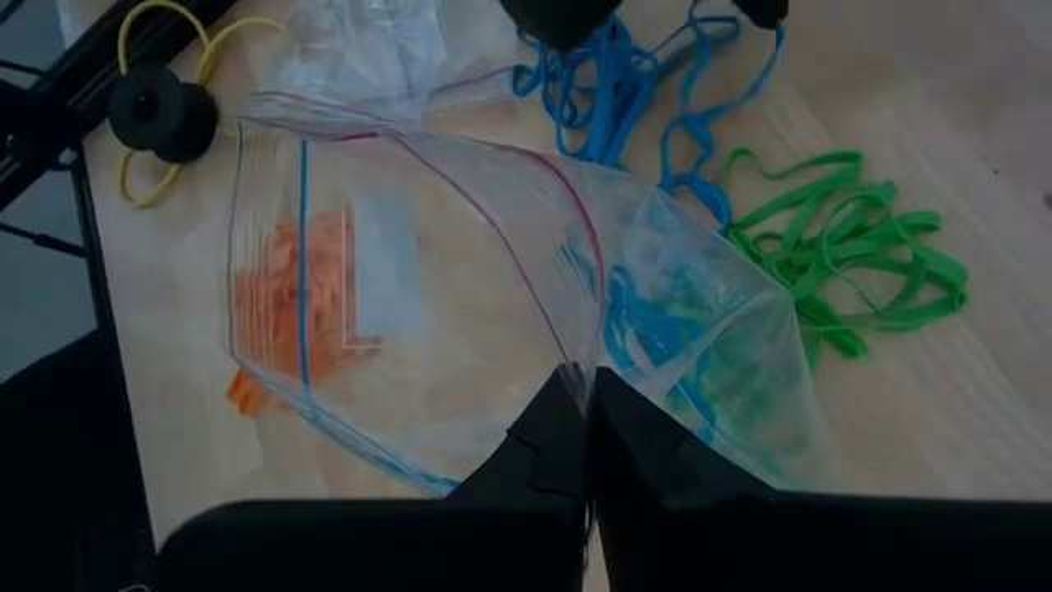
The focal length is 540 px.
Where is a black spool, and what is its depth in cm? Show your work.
Pixel: (161, 107)
Edge pixels: (149, 150), (177, 77)
Apparent size = sqrt((177 - 149)^2 + (150 - 77)^2) = 78 px
Physical size: about 5.8 cm
Distance from the camera = focal length * physical size / apparent size = 540 * 5.8 / 78 = 40.2 cm
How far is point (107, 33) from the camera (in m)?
0.472
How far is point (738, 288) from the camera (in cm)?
25.1
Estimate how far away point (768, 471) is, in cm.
24.3
